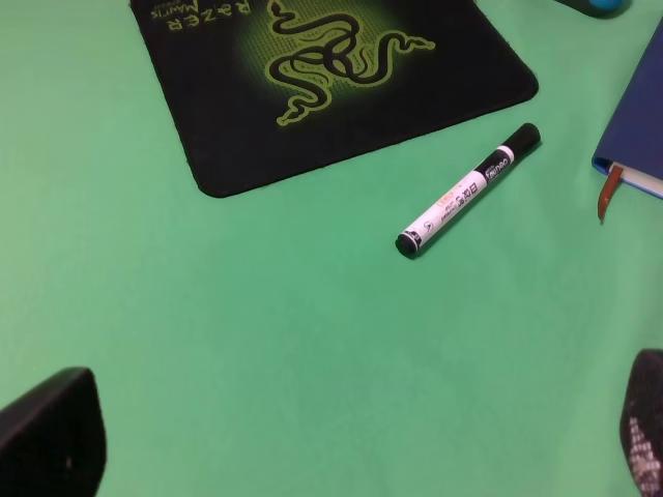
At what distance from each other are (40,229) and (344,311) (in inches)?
8.33

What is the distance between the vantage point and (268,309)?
1.296 ft

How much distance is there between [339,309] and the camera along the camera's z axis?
39.6cm

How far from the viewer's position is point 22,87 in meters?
0.498

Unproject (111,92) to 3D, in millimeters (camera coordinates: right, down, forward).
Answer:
(-171, -119, 496)

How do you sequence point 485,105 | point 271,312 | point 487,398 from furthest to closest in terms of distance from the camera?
point 485,105 > point 271,312 > point 487,398

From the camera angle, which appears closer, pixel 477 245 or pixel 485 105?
pixel 477 245

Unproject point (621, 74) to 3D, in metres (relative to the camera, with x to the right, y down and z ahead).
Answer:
(0.234, -0.138, 0.512)

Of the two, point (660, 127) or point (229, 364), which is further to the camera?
point (660, 127)

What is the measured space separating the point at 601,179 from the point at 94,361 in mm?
360

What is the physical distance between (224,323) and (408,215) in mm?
145

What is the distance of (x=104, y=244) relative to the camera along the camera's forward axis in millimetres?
420

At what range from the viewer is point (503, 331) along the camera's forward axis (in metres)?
0.388

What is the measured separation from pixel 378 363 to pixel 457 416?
53 millimetres

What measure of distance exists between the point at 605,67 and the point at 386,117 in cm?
18.8

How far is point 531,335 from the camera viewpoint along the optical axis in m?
0.387

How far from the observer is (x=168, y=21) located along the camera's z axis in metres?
0.539

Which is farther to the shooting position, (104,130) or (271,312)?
(104,130)

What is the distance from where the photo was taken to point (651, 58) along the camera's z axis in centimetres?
49.7

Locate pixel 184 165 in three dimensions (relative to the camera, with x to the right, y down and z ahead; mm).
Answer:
(-105, -58, 457)

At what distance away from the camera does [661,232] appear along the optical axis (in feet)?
1.407

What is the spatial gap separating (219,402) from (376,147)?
217mm

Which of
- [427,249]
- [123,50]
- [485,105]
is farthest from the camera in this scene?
[123,50]
